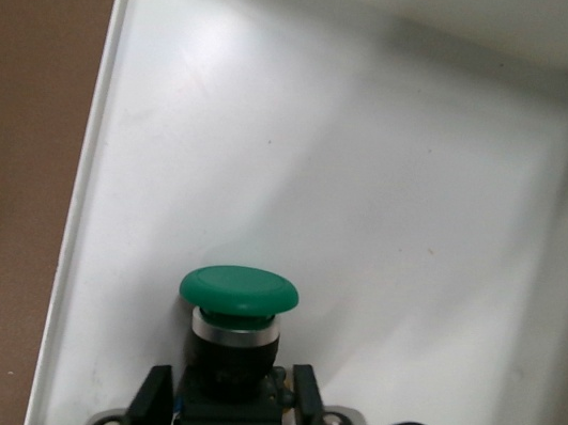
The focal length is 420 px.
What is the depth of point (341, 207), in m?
0.16
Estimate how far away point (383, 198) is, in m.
0.16
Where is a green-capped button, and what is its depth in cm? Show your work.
Location: (231, 292)
Edge pixels: (180, 292), (296, 292)
Apparent size = 296 - 180 = 116 px
Real size ~ 3.8 cm
Distance = focal length * real size / apparent size = 420 * 3.8 / 116 = 13.8 cm
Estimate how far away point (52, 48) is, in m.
0.21
